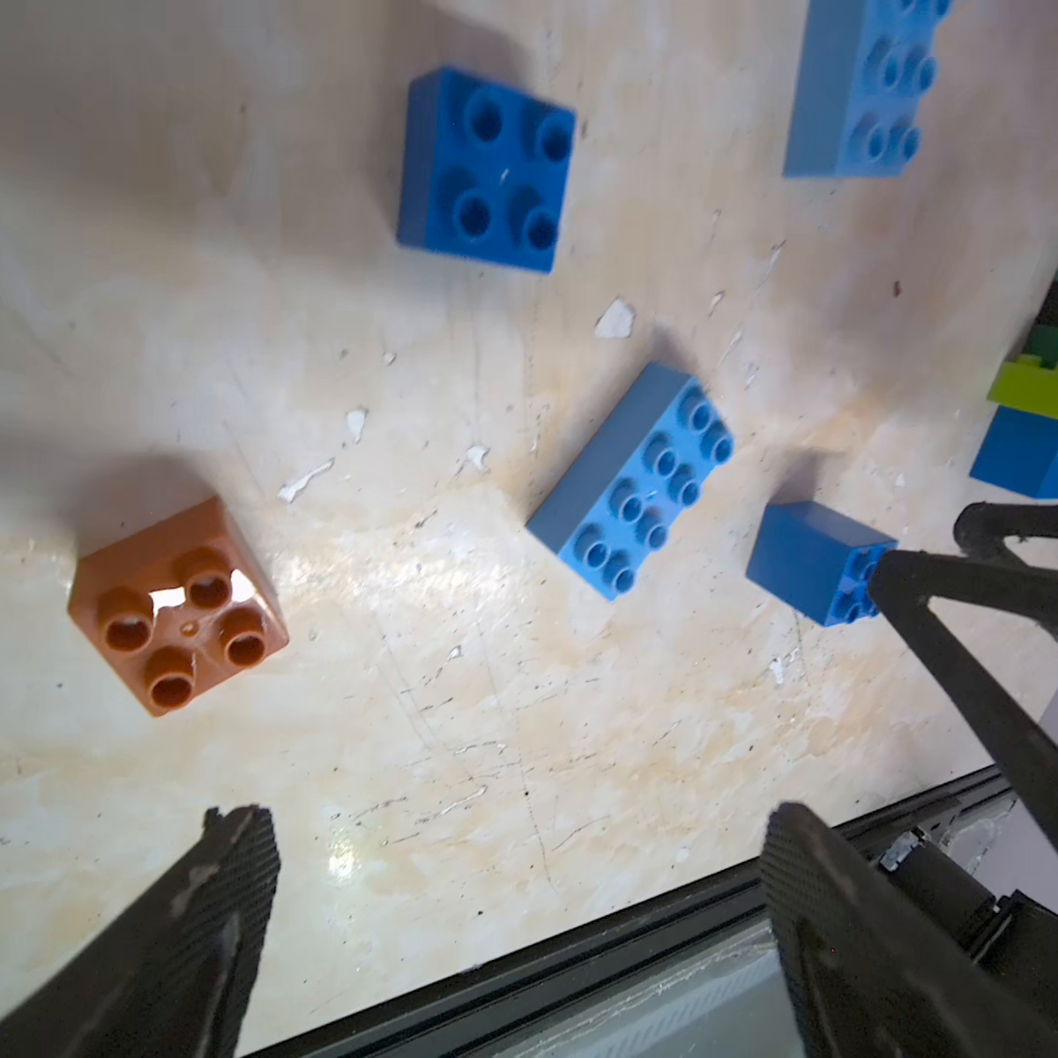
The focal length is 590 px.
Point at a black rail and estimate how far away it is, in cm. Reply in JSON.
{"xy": [575, 951], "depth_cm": 29.6}
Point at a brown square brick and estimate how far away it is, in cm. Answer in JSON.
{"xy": [176, 609], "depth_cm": 12.3}
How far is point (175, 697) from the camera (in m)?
0.126
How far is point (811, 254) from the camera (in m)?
0.203
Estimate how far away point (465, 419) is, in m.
0.161
